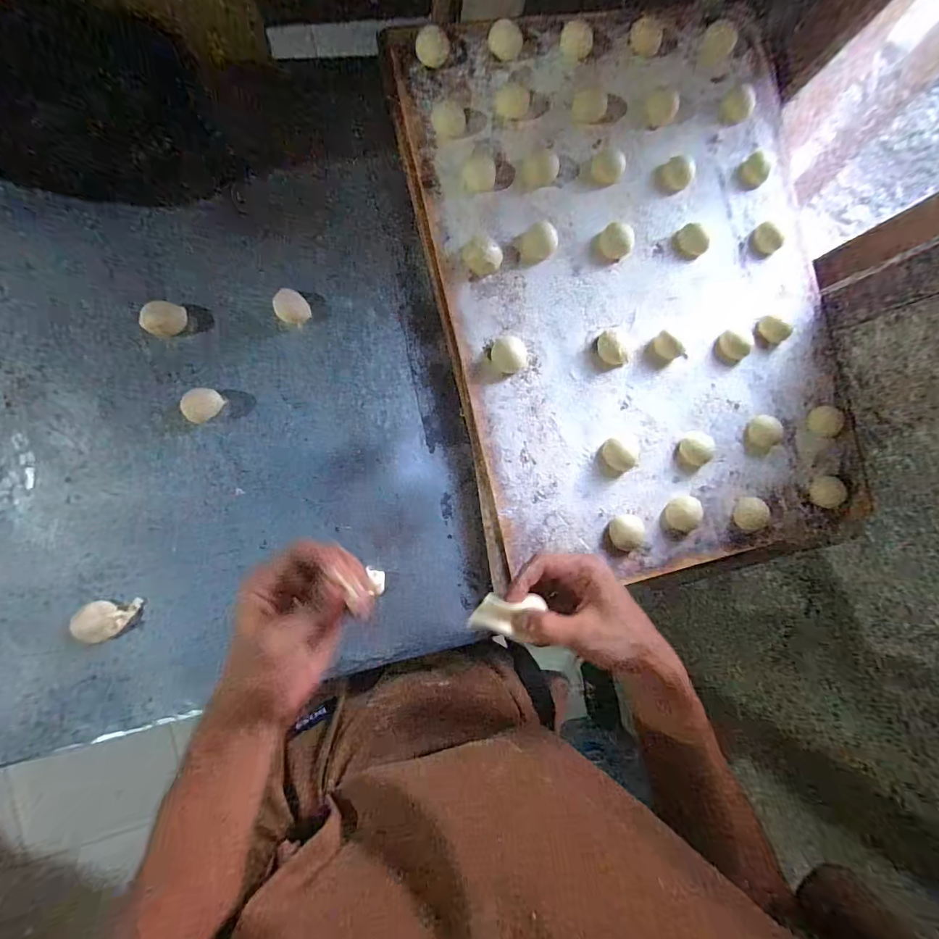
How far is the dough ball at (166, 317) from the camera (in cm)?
42.2
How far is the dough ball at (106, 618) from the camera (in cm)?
39.7
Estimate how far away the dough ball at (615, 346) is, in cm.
46.4
